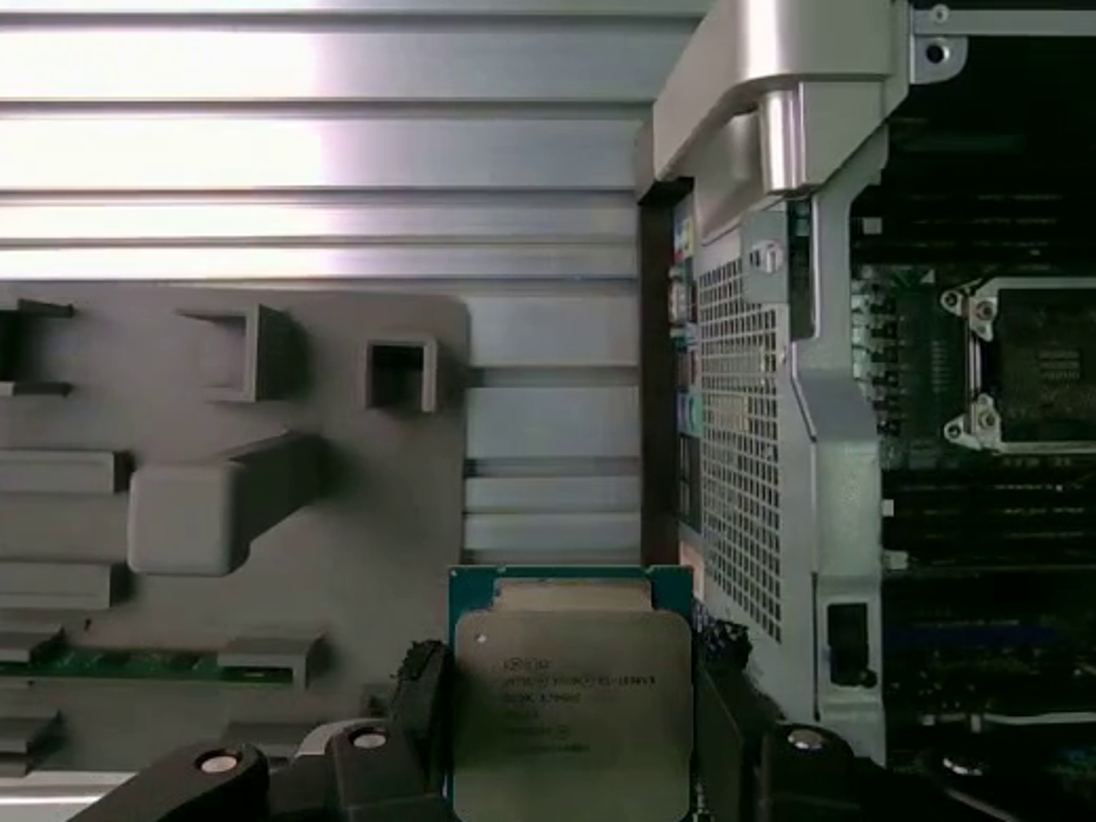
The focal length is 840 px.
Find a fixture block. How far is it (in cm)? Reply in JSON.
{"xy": [207, 527], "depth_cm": 22.0}
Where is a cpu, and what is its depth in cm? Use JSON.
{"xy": [572, 713], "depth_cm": 14.8}
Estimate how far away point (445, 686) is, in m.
0.14
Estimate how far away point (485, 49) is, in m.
0.37
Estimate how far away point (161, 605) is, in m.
0.36
